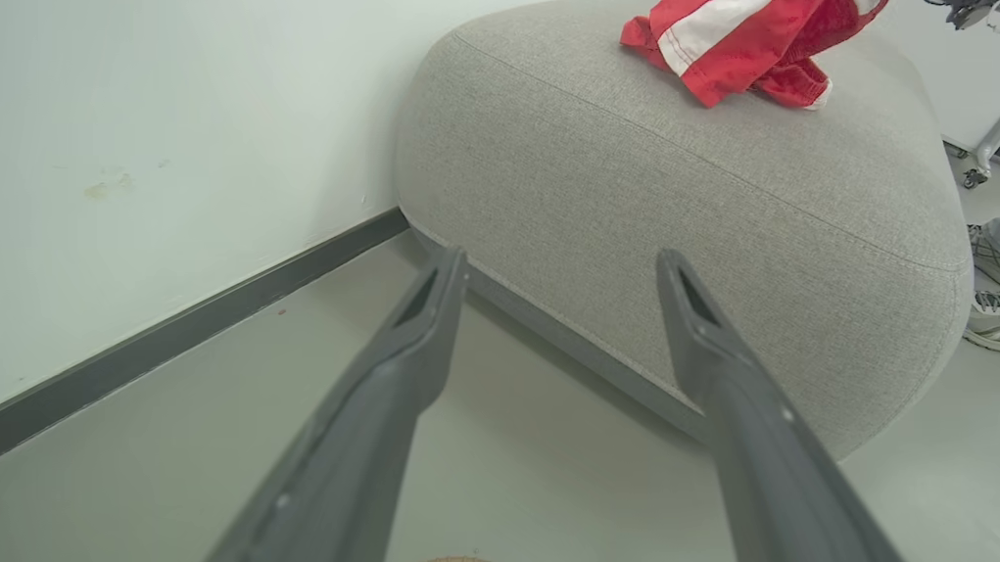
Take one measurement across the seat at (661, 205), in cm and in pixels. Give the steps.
Physical span ≈ 54.0 cm
Opposite edges: (394, 151), (972, 269)
Apparent span = √((972 − 394)² + (269 − 151)²) = 590 px
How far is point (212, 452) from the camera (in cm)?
41.9
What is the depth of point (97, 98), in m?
0.313
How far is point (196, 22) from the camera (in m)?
0.341
